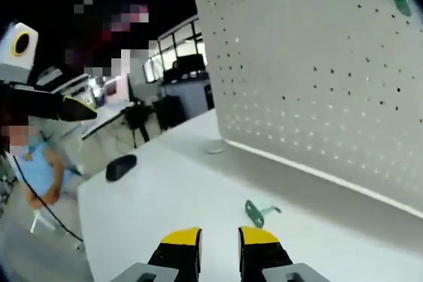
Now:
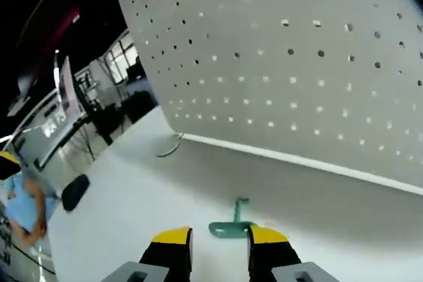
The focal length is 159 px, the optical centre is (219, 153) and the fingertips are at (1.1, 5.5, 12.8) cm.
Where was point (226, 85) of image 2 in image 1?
[272, 113]
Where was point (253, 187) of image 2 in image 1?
[283, 189]
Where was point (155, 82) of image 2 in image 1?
[218, 100]
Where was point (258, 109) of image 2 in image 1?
[292, 132]
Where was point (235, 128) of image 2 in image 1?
[272, 143]
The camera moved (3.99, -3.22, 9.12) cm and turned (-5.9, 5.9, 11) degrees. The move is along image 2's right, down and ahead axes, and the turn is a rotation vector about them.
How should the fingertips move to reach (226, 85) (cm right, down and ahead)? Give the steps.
Match in image 1: (272, 113)
Lens distortion: too large to triangulate
Estimated depth ≈ 16.1 cm
Right of the camera ≈ 0.7 cm
Down from the camera ≈ -7.4 cm
From the fingertips = (right, down, depth) - fingertips = (0.7, -7.4, 16.1) - (1.1, 5.5, 12.8) = (-0.4, -12.9, 3.3) cm
Between the fingers? no
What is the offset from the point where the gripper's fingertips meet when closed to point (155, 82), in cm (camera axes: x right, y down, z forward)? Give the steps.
Match in image 1: (218, 100)
Lens distortion: too large to triangulate
Estimated depth ≈ 21.9 cm
Right of the camera ≈ -10.3 cm
Down from the camera ≈ -11.3 cm
From the fingertips = (right, down, depth) - fingertips = (-10.3, -11.3, 21.9) - (1.1, 5.5, 12.8) = (-11.4, -16.8, 9.1) cm
Between the fingers? no
